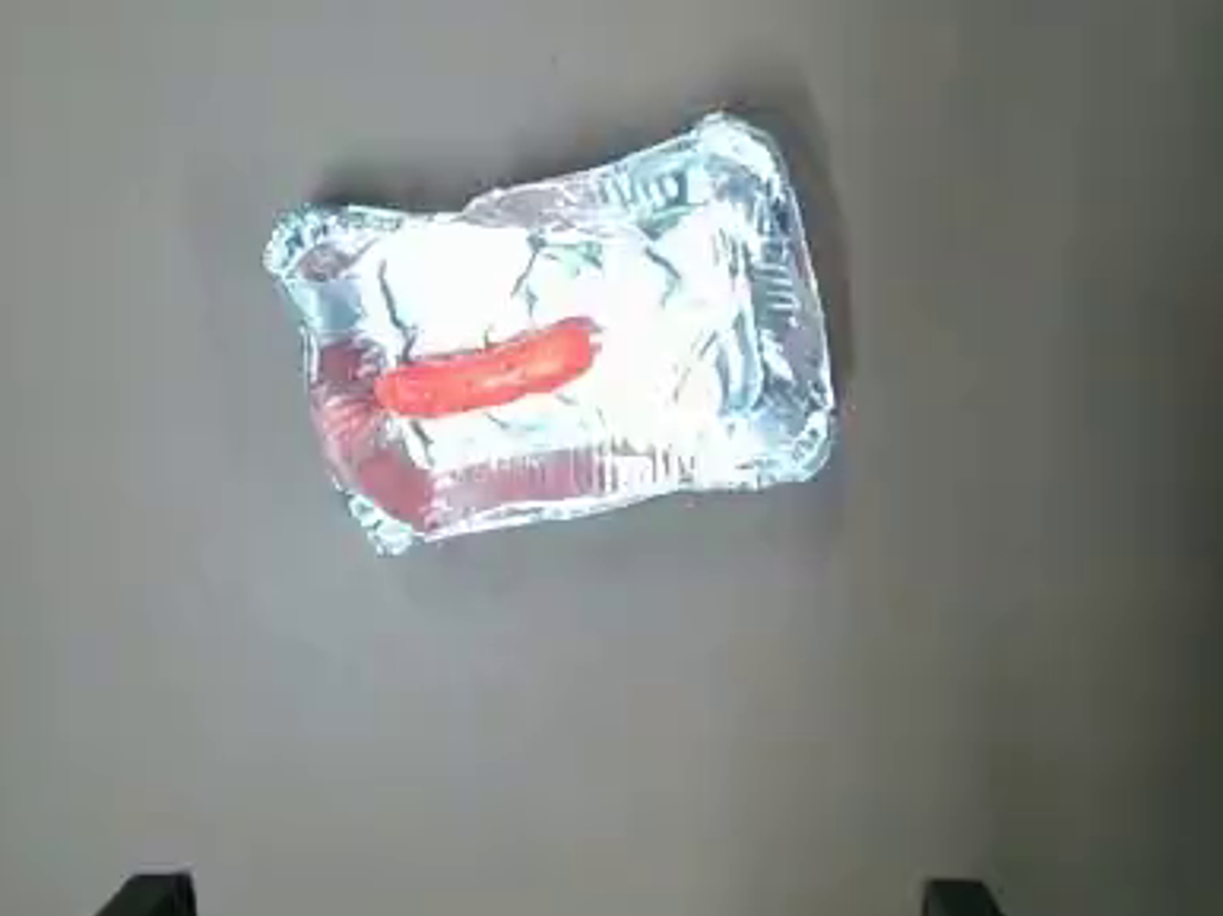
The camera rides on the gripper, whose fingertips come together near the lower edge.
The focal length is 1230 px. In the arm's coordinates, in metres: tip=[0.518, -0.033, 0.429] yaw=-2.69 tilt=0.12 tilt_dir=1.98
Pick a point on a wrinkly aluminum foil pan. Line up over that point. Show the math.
Wrinkly aluminum foil pan: at (761, 334)
Going straight down, the gripper lands at: (634, 387)
Error right in the image ~ 0.057 m
Error up in the image ~ 0.024 m
Image right, in the arm's axes = (cos(yaw), sin(yaw)) = (cos(-2.69), sin(-2.69)) = (-0.900, -0.436)
Image up, in the arm's axes = (-sin(yaw), cos(yaw)) = (0.436, -0.900)
Move = error right * image right + error up * image up = 0.057 * (-0.900, -0.436) + 0.024 * (0.436, -0.900) = (-0.041, -0.046) m
Target = tip + move = (0.518, -0.033) + (-0.041, -0.046) = (0.477, -0.079) m
Distance to move = sqrt((-0.041)**2 + (-0.046)**2) = 0.062 m
Already lined up (within 0.02 m)? 0.062 >= 0.02, so no
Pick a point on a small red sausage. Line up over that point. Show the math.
Small red sausage: at (486, 378)
Going straight down, the gripper lands at: (634, 387)
Error right in the image ~ -0.068 m
Error up in the image ~ 0.004 m
Image right, in the arm's axes = (cos(yaw), sin(yaw)) = (cos(-2.69), sin(-2.69)) = (-0.900, -0.436)
Image up, in the arm's axes = (-sin(yaw), cos(yaw)) = (0.436, -0.900)
Move = error right * image right + error up * image up = -0.068 * (-0.900, -0.436) + 0.004 * (0.436, -0.900) = (0.063, 0.026) m
Target = tip + move = (0.518, -0.033) + (0.063, 0.026) = (0.581, -0.007) m
Distance to move = sqrt(0.063**2 + 0.026**2) = 0.068 m
Already lined up (within 0.02 m)? 0.068 >= 0.02, so no
